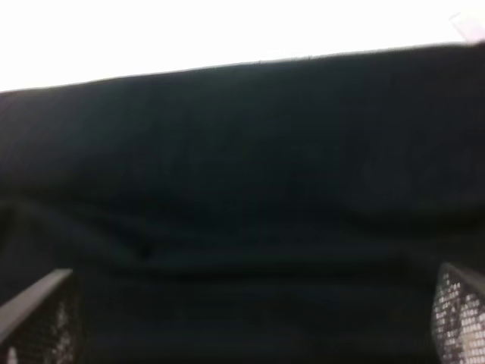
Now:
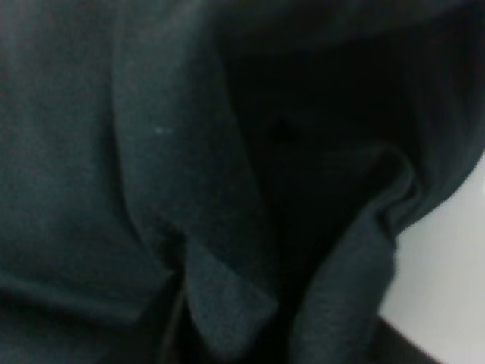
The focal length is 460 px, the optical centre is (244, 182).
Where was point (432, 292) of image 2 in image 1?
out of view
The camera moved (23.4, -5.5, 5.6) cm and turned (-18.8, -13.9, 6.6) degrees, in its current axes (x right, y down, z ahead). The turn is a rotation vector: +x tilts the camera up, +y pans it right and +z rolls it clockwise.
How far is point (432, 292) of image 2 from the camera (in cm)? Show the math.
Match in image 1: out of view, so can't triangulate
Estimated depth ≈ 11.2 cm
